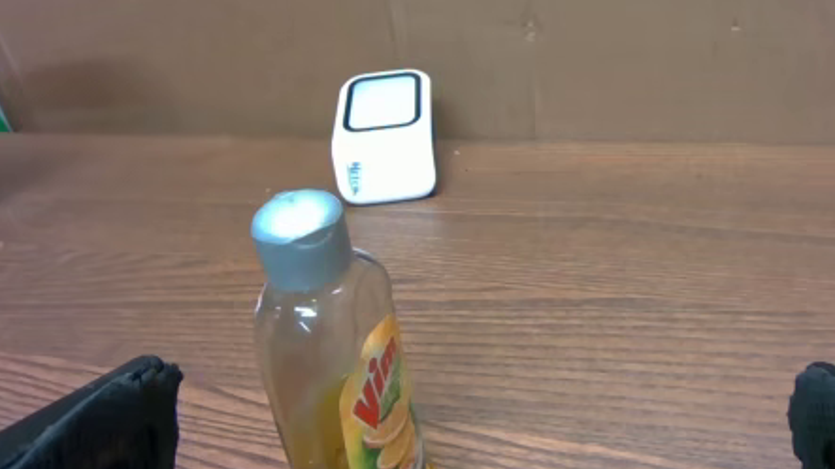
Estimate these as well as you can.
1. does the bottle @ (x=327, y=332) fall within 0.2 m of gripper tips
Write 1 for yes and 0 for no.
1
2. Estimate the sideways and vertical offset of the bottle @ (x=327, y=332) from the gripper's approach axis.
left 0.061 m; down 0.069 m
